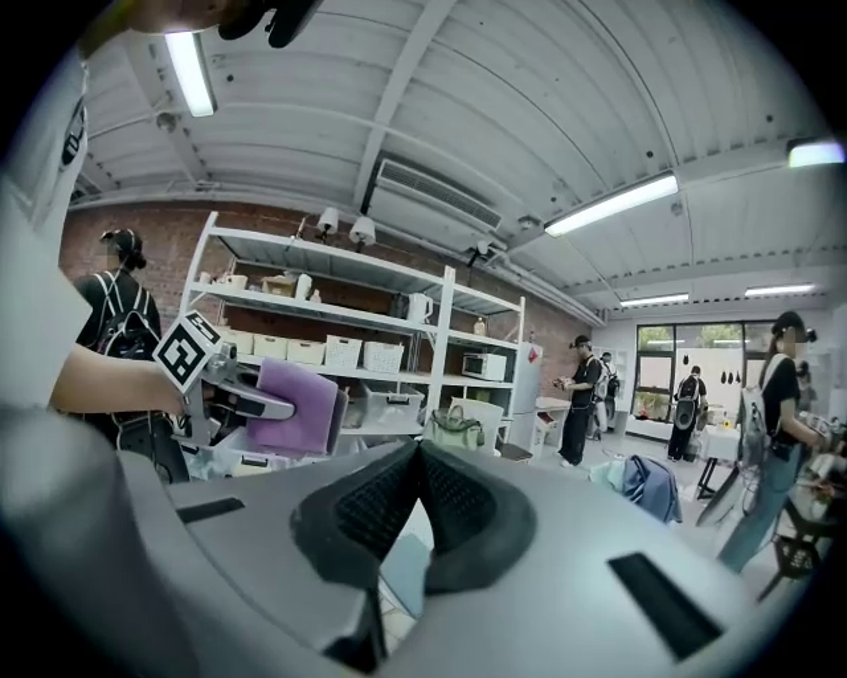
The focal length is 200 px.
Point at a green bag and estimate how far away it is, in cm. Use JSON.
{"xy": [447, 429], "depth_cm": 149.8}
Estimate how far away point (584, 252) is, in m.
2.208
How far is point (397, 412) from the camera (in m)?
1.461
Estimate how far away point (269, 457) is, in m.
0.925
